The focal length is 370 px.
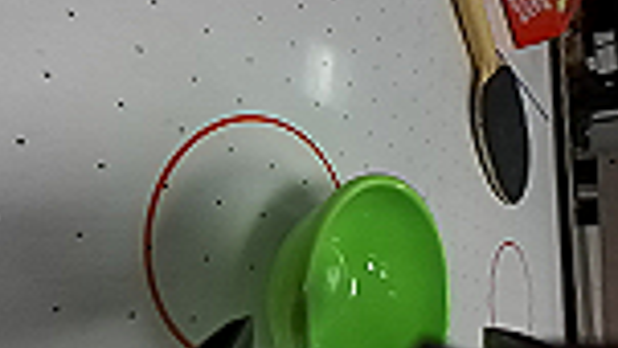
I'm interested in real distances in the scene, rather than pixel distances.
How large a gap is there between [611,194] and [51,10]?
6.670 ft

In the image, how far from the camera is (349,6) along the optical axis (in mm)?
256

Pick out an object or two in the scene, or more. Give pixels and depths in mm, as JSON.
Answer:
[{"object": "dotted white gaming table", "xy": [87, 108], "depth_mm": 137}, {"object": "green bowl", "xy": [374, 272], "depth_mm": 209}]

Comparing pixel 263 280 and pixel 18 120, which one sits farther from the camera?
pixel 263 280

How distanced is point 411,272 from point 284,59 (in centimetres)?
13.7

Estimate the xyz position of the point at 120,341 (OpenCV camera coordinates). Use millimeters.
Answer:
(-69, 62, 136)

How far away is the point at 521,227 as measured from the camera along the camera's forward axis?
1.450 feet

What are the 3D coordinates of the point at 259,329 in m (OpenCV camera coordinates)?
(-0.023, 0.073, 0.174)

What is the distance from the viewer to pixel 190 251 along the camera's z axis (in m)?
0.158

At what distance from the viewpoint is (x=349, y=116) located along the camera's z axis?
0.793 ft

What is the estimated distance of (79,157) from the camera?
13.3 centimetres

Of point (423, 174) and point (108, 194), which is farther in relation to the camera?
point (423, 174)

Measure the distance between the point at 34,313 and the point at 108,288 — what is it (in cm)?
2.2

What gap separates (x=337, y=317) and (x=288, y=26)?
0.165m

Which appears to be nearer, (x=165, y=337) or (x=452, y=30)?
(x=165, y=337)

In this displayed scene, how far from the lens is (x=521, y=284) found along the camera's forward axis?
0.422 metres

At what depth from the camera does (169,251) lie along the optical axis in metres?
0.151

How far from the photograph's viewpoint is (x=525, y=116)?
1.535 ft
